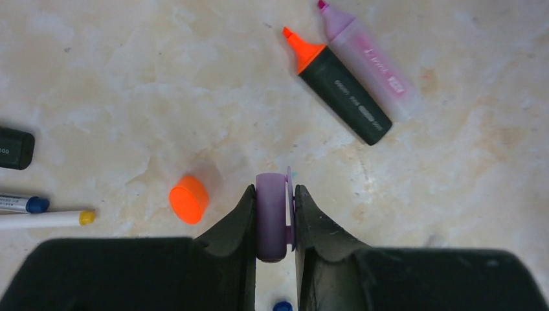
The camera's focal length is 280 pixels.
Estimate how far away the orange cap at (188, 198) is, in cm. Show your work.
Actual span ≈ 2.3 cm
Opposite edges: (175, 185), (203, 213)
Span in pixels = √((203 − 175)² + (213 − 185)²) = 40 px
Depth = focal length × actual span ÷ span in pixels = 280 × 2.3 ÷ 40 = 16.1 cm
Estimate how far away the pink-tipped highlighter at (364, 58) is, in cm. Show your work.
Actual span ≈ 2.5 cm
Opposite edges: (351, 70), (380, 46)
Span in pixels = √((380 − 351)² + (70 − 46)²) = 38 px
Depth = focal length × actual span ÷ span in pixels = 280 × 2.5 ÷ 38 = 18.4 cm
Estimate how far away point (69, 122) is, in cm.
18.1
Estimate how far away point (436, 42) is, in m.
0.207
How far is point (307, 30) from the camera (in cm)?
19.4
